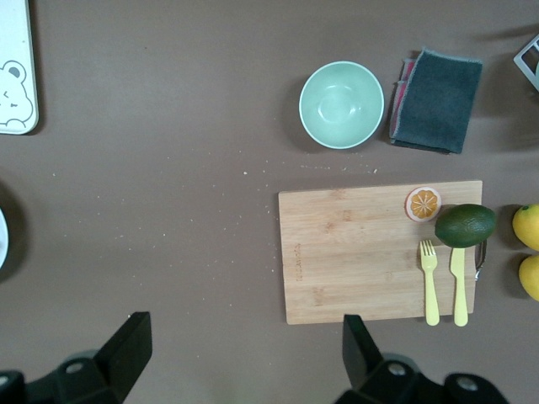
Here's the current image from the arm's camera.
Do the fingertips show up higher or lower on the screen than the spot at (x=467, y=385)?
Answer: In the 2D image, the fingertips appear higher than the spot at (x=467, y=385).
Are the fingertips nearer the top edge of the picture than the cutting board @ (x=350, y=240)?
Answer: No.
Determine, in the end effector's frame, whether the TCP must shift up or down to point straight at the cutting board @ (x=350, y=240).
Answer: Shift down.
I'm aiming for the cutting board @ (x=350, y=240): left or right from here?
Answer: Right, no doubt.
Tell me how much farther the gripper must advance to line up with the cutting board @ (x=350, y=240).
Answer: About 37.3 centimeters along the axis.
